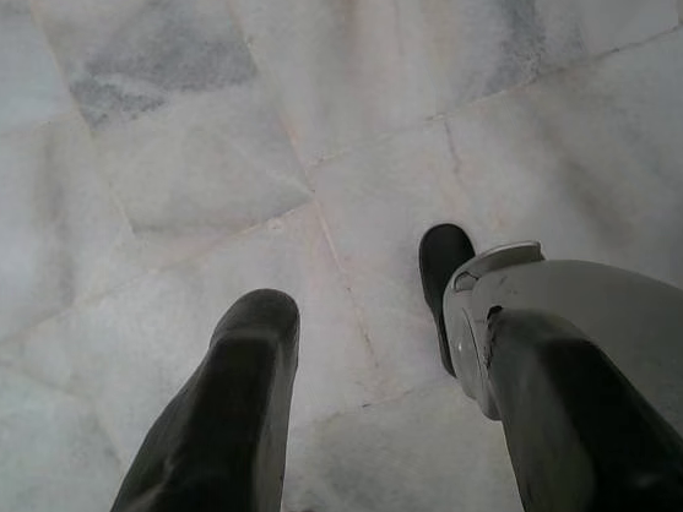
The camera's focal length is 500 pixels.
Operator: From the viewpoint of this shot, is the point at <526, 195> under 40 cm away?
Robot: No
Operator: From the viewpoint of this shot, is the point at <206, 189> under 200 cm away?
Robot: Yes
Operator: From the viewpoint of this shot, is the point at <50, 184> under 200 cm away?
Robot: Yes
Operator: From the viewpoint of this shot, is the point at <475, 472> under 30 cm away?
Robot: No
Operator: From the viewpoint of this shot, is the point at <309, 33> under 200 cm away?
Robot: Yes
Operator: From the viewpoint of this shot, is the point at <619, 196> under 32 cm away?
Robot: No
